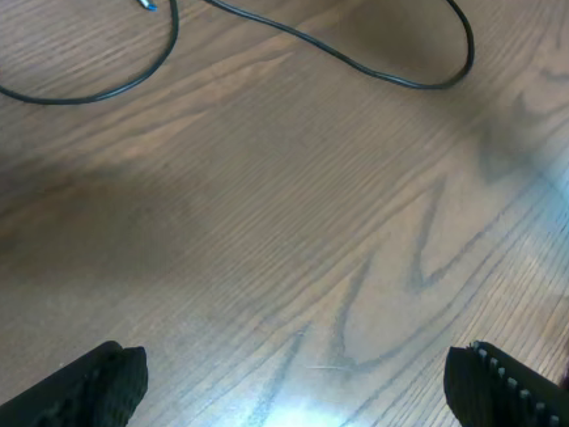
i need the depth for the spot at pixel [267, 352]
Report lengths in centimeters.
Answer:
31.1 centimeters
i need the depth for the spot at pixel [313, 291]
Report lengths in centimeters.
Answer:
33.3 centimeters
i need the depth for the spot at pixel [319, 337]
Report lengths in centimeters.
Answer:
32.4 centimeters
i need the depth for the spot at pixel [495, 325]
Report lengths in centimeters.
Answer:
36.5 centimeters
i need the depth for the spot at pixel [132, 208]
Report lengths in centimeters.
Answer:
31.9 centimeters
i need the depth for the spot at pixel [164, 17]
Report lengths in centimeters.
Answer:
37.5 centimeters
